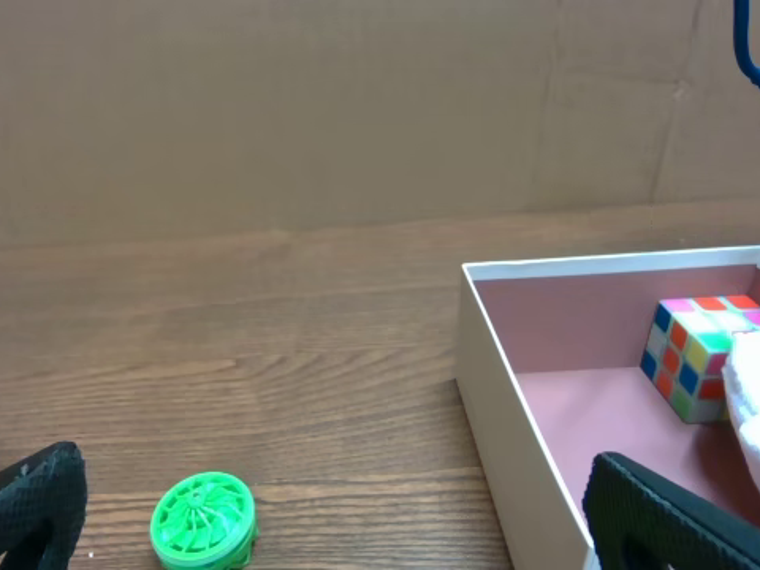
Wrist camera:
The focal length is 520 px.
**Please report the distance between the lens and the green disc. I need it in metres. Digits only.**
0.250

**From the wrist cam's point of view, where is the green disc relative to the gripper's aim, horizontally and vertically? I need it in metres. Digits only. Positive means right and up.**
[-0.065, -0.137]

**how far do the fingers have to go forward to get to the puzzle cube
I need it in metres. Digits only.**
0.192

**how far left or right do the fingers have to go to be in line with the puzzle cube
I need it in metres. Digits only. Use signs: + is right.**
0.212

